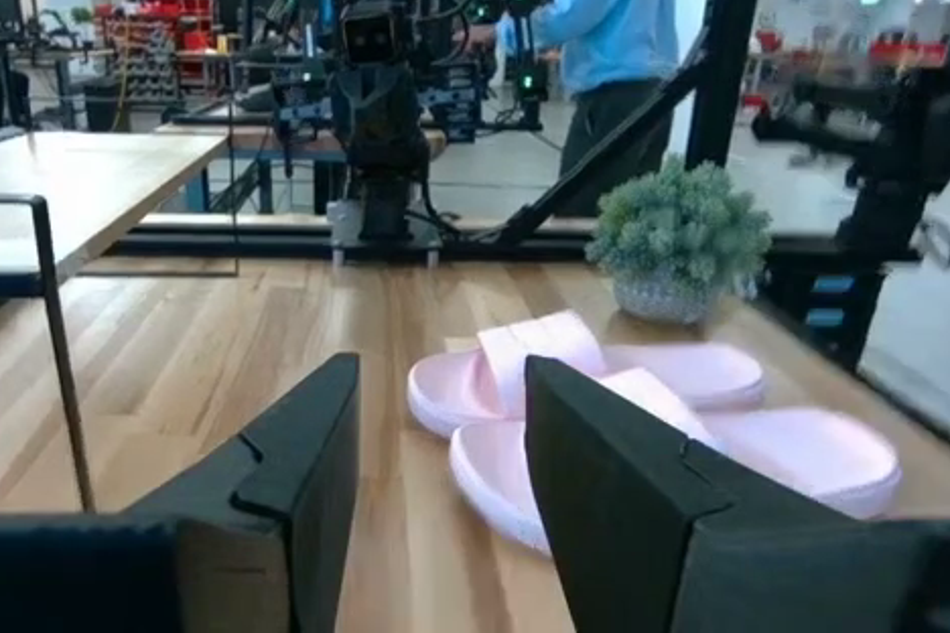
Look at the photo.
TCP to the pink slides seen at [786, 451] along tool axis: 22.4 centimeters
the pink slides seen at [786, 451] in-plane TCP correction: right by 21.7 centimeters; down by 17.0 centimeters
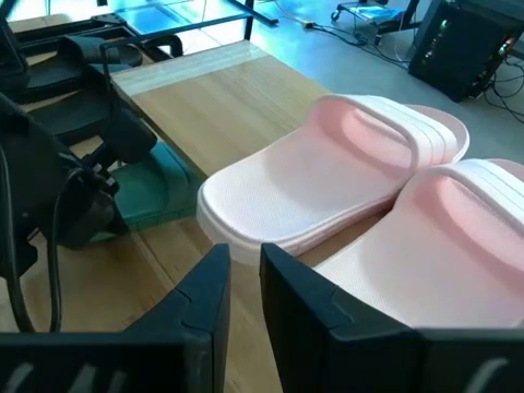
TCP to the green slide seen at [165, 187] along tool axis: 30.0 centimeters
